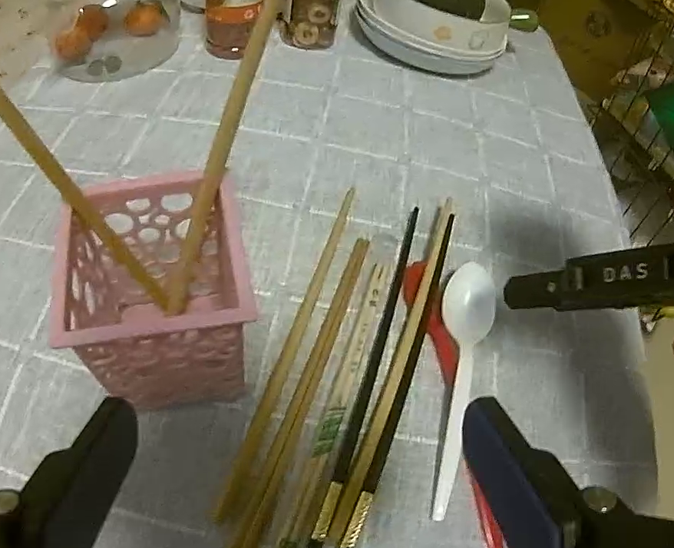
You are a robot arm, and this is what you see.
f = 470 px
- What's the camera depth reading for the surface at 450,316? No need to be exact.
- 29cm.
- Looking at this photo, is the surface at 537,536 farther from the camera than the surface at 166,22? (Y/N)
- N.
- What's the camera's distance to the surface at 141,521? No need to be exact.
- 20cm.
- For this photo, is the surface at 240,461 or the surface at 542,257 closer to the camera?
- The surface at 240,461.
